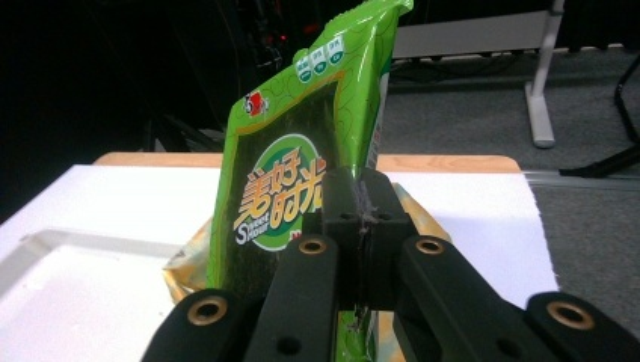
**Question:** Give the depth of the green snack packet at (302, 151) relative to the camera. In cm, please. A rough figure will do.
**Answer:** 14 cm.

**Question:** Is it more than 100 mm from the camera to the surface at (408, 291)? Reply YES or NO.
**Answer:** NO.

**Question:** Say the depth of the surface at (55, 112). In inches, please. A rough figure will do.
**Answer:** 46 in.

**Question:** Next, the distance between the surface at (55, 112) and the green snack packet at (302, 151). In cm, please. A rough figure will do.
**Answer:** 143 cm.

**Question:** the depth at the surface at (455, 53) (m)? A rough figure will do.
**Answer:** 1.53 m.

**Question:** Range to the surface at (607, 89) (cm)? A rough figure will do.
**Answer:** 150 cm.

